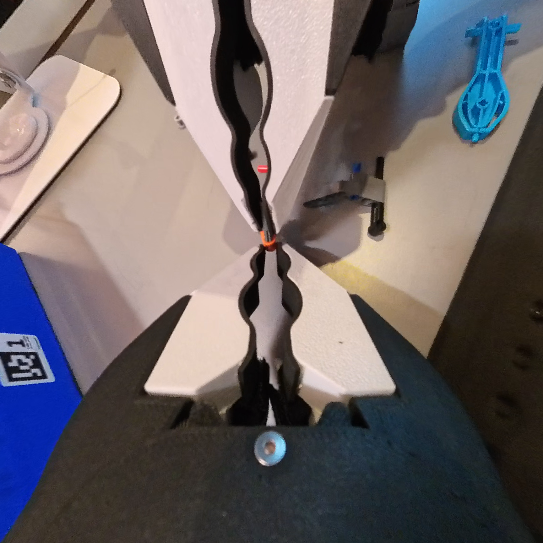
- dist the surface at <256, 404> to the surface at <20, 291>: 20.6 cm
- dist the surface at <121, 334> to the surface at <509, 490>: 22.1 cm
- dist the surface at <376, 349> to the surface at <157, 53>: 12.4 cm
